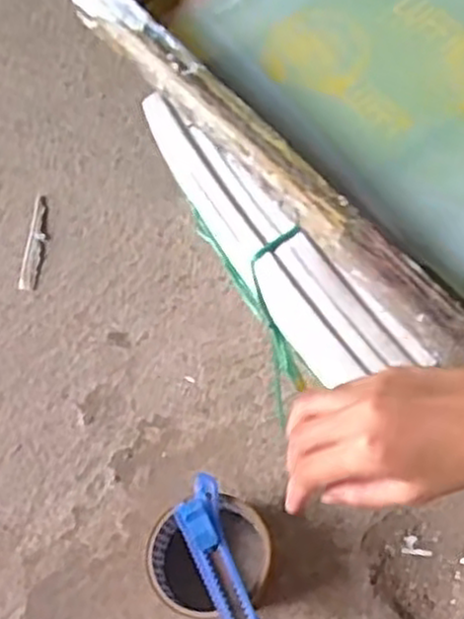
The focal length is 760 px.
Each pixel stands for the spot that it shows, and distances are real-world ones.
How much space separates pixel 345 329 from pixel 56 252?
0.965 ft

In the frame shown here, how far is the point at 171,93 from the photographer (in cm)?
53.0

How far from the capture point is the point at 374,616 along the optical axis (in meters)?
0.523

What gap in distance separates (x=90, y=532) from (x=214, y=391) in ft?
0.464

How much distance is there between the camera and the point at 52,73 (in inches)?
29.20

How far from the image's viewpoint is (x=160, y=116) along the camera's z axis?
55.9 cm

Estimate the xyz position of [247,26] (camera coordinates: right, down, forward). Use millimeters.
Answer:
(14, -202, 570)

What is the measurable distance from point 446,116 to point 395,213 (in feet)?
0.280

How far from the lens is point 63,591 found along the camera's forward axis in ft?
1.813

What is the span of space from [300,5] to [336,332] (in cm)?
25.1

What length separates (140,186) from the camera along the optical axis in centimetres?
68.4

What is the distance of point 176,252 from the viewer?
660 mm

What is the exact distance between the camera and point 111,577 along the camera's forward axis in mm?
555

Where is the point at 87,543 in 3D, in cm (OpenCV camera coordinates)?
(-10.5, 17.4, 56.6)

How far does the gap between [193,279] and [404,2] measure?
26.8 cm

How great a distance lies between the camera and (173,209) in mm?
671

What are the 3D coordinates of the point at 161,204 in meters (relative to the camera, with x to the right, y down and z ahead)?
(-0.057, -0.088, 0.674)
